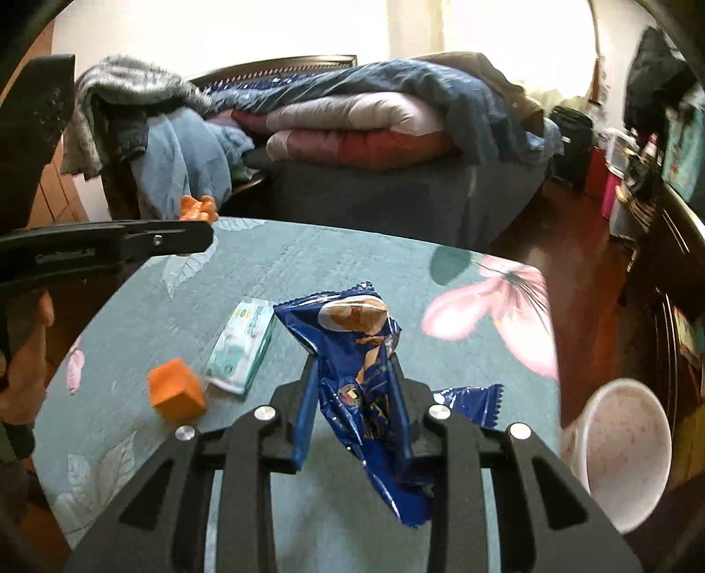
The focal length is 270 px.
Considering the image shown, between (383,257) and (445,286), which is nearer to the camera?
(445,286)

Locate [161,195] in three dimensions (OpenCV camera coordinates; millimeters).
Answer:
(-497, -249, 535)

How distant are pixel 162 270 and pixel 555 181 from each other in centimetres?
279.2

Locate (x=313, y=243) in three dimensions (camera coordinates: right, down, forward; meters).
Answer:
(-0.053, -0.064, 0.345)

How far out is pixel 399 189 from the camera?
507 millimetres

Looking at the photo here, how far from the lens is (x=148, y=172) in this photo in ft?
1.62

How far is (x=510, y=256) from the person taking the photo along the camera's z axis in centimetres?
112.6

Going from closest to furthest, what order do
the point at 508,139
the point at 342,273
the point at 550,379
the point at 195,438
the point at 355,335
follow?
1. the point at 195,438
2. the point at 355,335
3. the point at 550,379
4. the point at 342,273
5. the point at 508,139

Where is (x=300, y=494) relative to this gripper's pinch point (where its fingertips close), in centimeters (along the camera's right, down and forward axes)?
(-3.6, 9.5, 0.9)

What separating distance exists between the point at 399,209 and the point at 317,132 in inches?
11.86

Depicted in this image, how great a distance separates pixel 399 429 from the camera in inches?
2.96

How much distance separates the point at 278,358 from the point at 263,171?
784mm

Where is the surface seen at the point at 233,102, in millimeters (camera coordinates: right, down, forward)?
(-523, -828, 877)

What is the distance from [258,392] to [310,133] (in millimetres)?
636

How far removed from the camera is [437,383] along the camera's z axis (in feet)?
0.63

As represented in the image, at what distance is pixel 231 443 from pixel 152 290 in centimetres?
35.7

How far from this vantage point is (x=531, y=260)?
1.10 meters

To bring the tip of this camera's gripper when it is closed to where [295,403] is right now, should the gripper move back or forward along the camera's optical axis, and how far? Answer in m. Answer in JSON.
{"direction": "back", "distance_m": 0.043}

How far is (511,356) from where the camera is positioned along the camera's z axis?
0.658 feet

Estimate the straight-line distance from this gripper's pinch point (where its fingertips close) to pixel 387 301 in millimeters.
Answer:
137

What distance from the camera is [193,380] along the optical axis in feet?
0.62

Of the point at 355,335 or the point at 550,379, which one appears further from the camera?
the point at 550,379

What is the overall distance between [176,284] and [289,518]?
311 millimetres

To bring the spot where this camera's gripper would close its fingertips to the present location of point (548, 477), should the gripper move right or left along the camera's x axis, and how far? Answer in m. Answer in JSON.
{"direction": "right", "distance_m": 0.052}

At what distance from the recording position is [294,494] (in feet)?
0.45

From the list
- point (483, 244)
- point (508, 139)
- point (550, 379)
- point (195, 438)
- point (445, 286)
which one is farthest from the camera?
point (483, 244)

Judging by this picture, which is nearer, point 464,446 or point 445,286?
point 464,446
